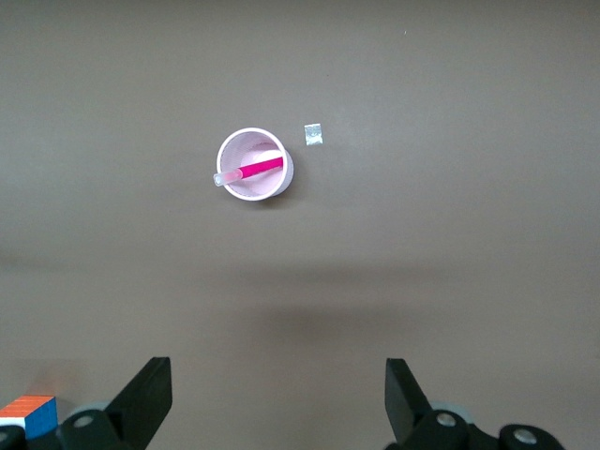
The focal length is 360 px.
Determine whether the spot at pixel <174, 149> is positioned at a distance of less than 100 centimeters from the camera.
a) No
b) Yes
b)
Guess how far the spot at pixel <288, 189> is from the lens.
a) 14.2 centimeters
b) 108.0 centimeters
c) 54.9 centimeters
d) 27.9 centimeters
c)
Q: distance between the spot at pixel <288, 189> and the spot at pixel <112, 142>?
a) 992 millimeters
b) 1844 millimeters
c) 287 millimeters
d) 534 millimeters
c)
